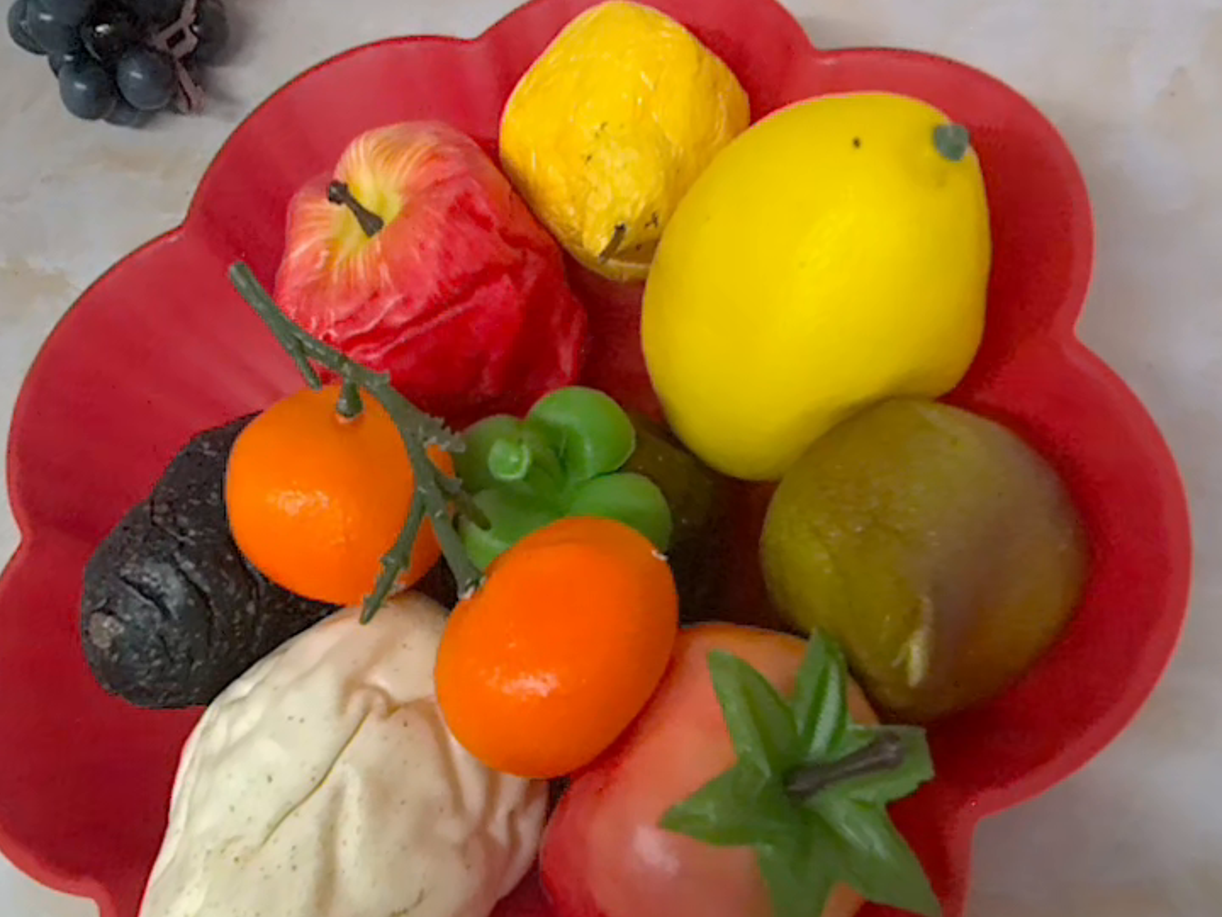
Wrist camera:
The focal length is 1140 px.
Measured against the big lemon seen at column 820, row 258, the small lemon seen at column 627, row 102 falls to the left in the image.
Considering only the image's vertical axis, the way the small lemon seen at column 627, row 102 lies from the big lemon seen at column 820, row 258 is up.
